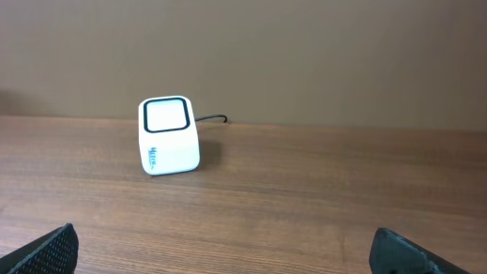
The distance between the camera and the scanner comes out to 456 millimetres.
The scanner lies to the gripper's left.
